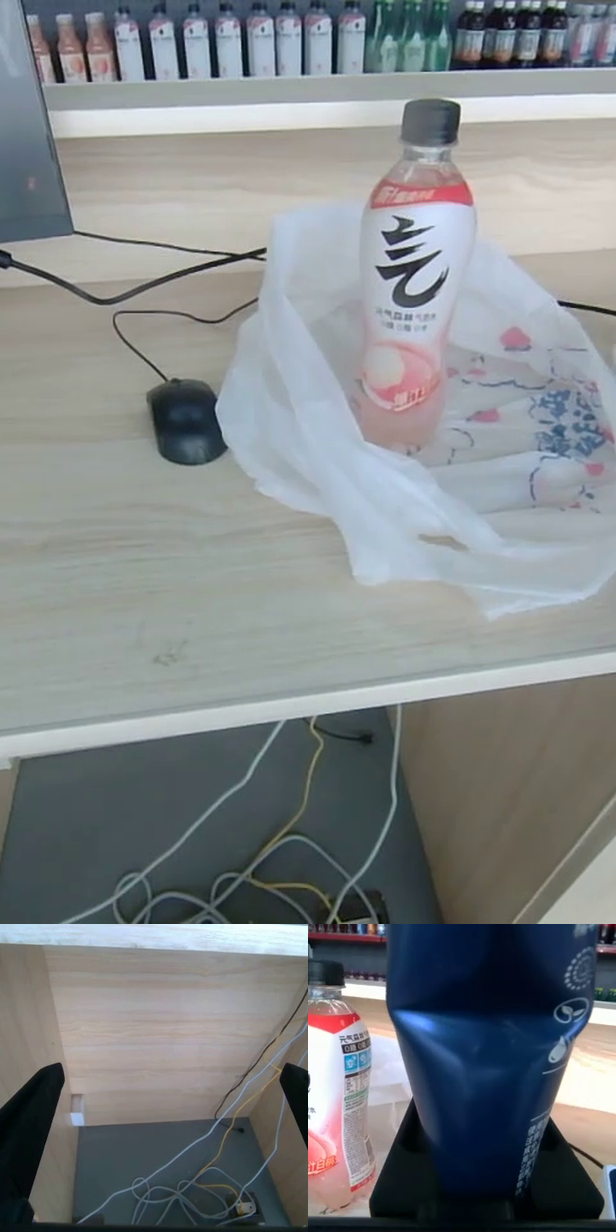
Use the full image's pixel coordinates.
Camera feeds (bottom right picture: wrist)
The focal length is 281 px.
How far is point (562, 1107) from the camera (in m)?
0.502
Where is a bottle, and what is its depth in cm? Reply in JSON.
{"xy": [328, 1086], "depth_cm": 21.0}
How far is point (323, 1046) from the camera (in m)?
0.202
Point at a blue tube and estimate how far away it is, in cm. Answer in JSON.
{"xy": [486, 1052], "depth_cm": 4.9}
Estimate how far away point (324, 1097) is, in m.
0.213
